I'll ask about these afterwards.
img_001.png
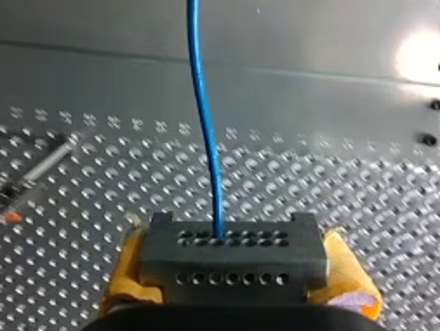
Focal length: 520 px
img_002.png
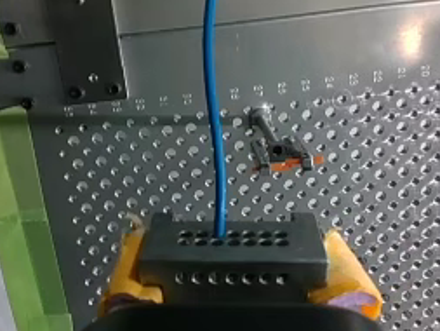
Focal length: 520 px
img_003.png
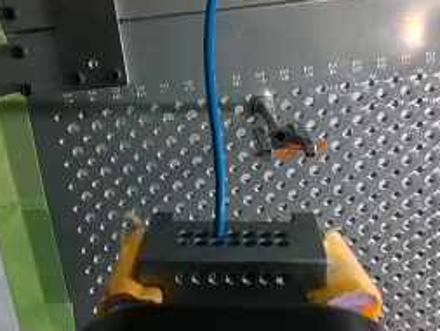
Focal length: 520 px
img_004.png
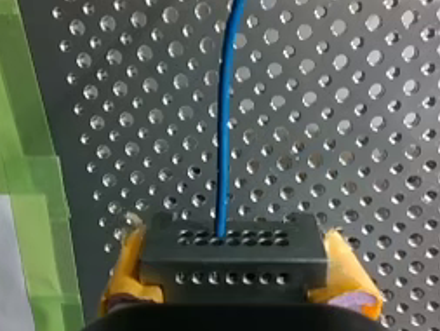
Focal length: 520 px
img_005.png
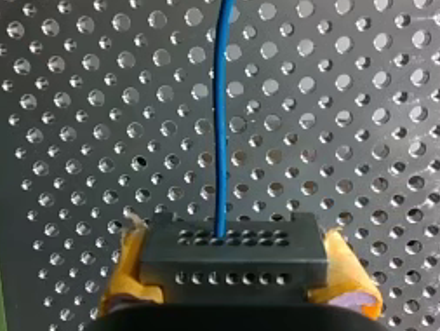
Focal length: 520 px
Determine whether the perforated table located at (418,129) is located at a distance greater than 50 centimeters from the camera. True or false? False
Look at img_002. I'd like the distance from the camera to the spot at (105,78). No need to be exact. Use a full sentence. The distance between the lens and the spot at (105,78) is 43 centimeters.
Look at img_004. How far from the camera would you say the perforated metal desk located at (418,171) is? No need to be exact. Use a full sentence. The perforated metal desk located at (418,171) has a depth from the camera of 33 centimeters.
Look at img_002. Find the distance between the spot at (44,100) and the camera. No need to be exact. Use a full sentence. From the look of it, the spot at (44,100) is 44 centimeters from the camera.
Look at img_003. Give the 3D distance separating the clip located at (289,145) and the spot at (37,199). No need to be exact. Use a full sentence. The actual distance between the clip located at (289,145) and the spot at (37,199) is close to 26 centimeters.
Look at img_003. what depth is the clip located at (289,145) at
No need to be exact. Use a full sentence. The clip located at (289,145) is at a depth of 29 centimeters.
